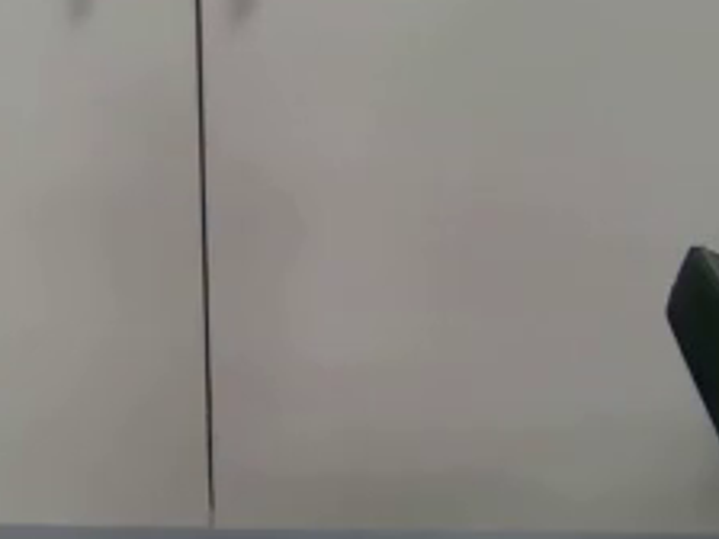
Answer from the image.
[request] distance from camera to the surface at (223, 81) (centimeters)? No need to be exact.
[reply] 54
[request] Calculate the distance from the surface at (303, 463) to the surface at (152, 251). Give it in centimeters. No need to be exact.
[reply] 21
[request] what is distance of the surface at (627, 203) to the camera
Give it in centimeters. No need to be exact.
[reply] 61
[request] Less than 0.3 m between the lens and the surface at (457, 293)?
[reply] No
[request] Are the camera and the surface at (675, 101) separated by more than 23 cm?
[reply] Yes
